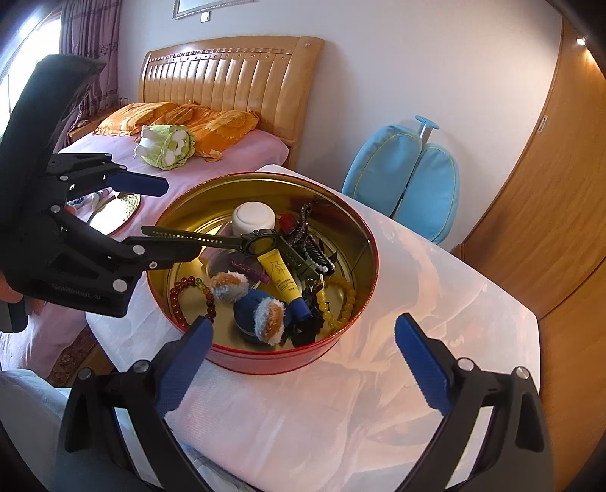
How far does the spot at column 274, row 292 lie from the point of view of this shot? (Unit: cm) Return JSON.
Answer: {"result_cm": 27.6}
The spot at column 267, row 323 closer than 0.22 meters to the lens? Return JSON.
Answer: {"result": true}
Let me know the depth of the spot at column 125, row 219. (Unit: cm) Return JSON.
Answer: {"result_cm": 59.7}
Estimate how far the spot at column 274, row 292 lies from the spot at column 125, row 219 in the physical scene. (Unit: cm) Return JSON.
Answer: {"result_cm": 66.5}
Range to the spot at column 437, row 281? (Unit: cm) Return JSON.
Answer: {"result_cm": 36.3}
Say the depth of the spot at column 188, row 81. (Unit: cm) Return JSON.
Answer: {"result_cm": 112.4}
